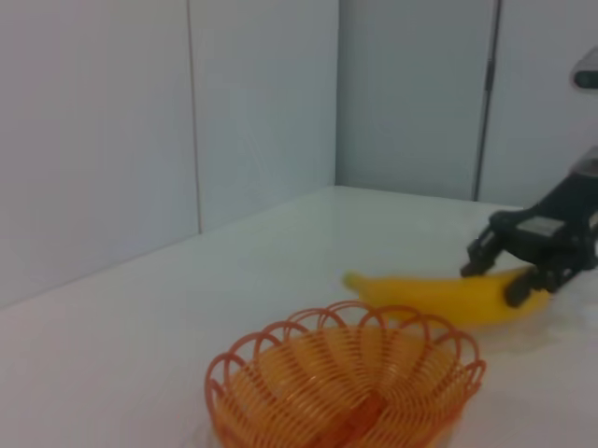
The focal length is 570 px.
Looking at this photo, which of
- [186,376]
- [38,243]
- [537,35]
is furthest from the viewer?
[537,35]

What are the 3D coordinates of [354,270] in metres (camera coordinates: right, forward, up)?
(0.069, 0.635, -0.049)

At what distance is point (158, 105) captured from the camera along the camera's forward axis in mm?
630

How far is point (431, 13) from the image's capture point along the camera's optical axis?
2.919 feet

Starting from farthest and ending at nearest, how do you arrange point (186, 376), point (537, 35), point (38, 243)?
1. point (537, 35)
2. point (38, 243)
3. point (186, 376)

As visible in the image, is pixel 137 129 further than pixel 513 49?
No

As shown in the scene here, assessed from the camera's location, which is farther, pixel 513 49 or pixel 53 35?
pixel 513 49

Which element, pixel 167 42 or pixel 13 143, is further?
pixel 167 42

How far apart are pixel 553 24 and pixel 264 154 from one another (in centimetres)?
45.2

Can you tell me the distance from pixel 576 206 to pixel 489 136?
1.556 feet

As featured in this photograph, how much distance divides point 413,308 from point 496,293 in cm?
6.8

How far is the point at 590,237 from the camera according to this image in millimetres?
445

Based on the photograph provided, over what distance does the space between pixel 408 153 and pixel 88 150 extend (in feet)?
1.88

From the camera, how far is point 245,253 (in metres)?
0.69

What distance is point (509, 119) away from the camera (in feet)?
2.90

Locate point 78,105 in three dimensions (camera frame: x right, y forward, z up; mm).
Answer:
(-204, 545, 115)

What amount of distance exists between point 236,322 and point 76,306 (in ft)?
0.52

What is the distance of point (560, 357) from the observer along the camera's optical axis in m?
0.45

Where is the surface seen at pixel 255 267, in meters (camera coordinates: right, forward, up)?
(-0.042, 0.643, -0.046)

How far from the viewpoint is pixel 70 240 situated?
573 mm

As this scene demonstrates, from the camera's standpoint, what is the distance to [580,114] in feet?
2.75

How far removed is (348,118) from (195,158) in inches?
15.19

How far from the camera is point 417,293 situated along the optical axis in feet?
1.47
